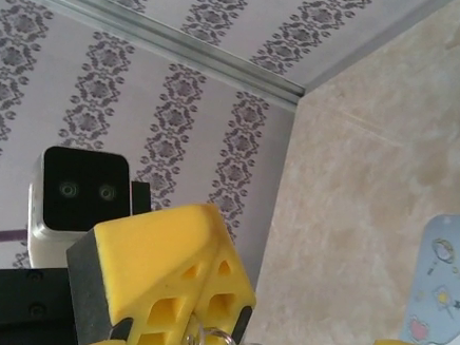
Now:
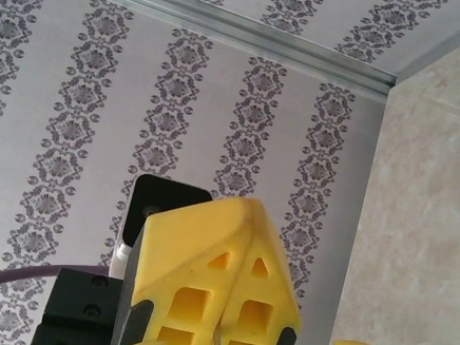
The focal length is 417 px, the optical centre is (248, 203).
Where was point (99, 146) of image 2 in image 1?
[15, 143]
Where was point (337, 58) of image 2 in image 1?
[252, 69]
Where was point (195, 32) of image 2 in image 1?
[117, 36]
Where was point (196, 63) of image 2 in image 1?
[118, 67]
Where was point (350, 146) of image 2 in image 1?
[264, 150]
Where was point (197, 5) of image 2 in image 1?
[119, 11]
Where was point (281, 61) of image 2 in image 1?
[200, 69]
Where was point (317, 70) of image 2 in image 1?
[234, 79]
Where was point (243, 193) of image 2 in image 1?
[164, 193]
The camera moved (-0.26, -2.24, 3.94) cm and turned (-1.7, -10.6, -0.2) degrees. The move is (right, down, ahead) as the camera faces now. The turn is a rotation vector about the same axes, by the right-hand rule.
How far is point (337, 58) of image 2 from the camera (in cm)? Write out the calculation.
Same point in image 1: (252, 69)
Lens distortion: small
Corrected for the turn = (252, 69) rotated by (1.7, 10.6, 0.2) degrees = (331, 53)
Disparity in x = 331 - 337 = -6 px, too small to triangulate
Estimated depth: about 70.9 cm
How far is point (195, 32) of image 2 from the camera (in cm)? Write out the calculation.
Same point in image 1: (117, 36)
Lens distortion: small
Corrected for the turn = (117, 36) rotated by (1.7, 10.6, 0.2) degrees = (198, 28)
Disparity in y = 28 - 32 = -4 px, too small to triangulate
Estimated depth: about 68.7 cm
